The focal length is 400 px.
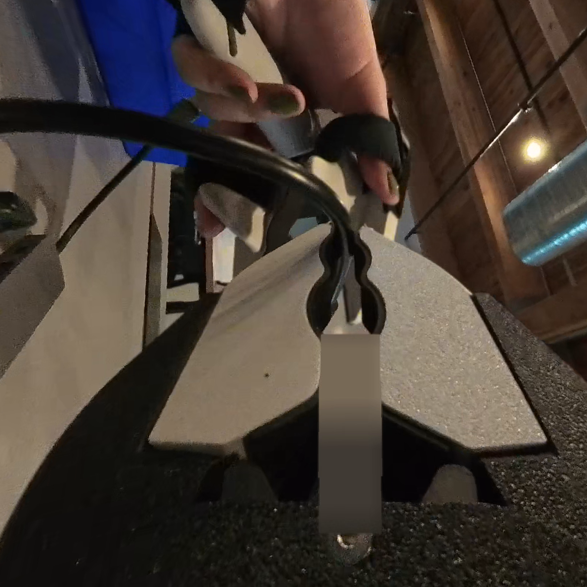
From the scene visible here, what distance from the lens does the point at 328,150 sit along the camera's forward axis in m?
0.17

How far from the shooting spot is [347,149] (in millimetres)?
177

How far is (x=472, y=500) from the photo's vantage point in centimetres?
5.5

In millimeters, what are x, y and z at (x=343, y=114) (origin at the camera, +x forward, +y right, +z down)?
(192, 27, -91)

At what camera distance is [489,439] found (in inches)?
2.42

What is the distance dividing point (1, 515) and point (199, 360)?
180mm

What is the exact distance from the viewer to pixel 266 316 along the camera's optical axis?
9.0 cm

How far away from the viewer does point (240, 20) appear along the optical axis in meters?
0.15

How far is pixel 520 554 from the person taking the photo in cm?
4.6

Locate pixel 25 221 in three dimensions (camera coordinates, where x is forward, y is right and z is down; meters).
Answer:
(0.162, -0.096, -0.028)

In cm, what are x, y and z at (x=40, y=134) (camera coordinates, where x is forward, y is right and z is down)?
(23.2, -13.3, -8.8)

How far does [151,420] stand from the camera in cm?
7.2

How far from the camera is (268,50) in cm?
18.2

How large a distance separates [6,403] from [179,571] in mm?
191
